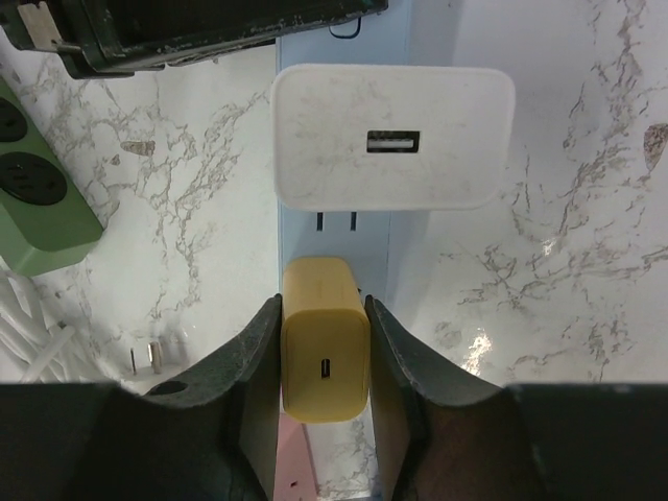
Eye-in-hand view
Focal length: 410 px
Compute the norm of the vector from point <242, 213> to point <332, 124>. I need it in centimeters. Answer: approx. 13.4 cm
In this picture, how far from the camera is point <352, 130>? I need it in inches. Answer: approx. 3.5 in
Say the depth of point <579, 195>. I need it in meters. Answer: approx. 0.151 m
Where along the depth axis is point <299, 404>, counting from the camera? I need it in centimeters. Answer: approx. 12.7 cm
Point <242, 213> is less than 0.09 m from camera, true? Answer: no
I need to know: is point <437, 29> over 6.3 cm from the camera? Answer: yes
